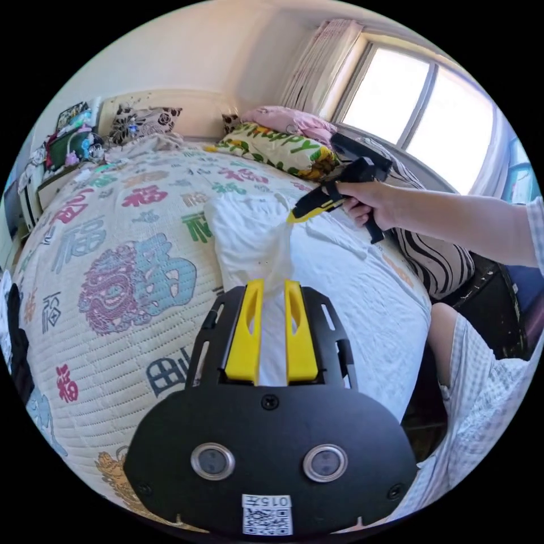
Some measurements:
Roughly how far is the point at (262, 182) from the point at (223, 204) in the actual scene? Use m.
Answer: 0.286 m
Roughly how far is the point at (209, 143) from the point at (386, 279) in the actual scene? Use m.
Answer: 1.470 m
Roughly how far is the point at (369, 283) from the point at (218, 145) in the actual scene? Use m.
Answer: 1.136 m
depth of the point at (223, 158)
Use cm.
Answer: 66.3 cm
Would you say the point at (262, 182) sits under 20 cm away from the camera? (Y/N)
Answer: N
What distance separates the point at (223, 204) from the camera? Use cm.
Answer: 29.0 cm
